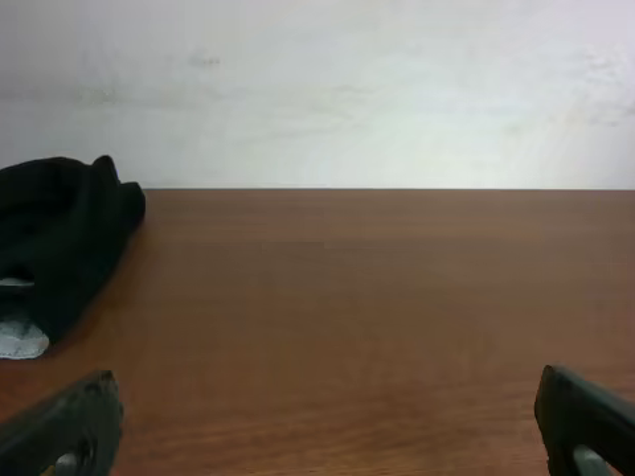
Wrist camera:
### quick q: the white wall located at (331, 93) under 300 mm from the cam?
No

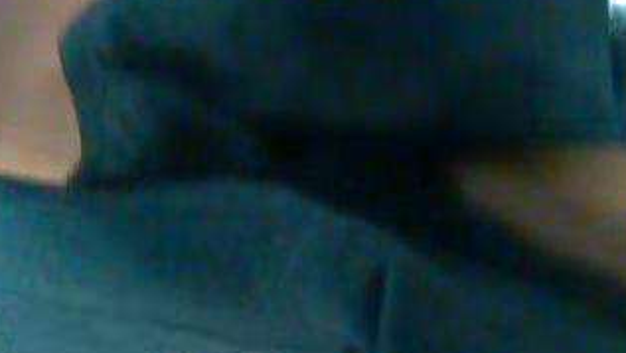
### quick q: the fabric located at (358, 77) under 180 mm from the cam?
No

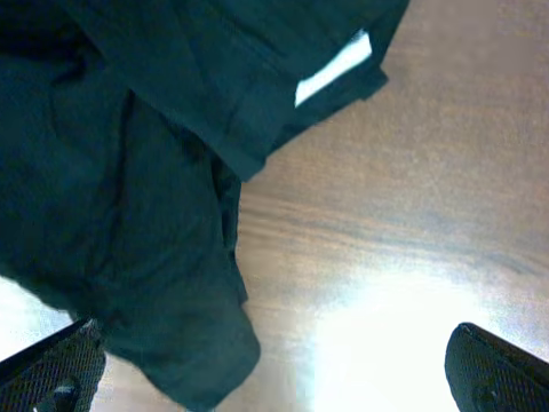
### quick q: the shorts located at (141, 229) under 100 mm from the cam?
No

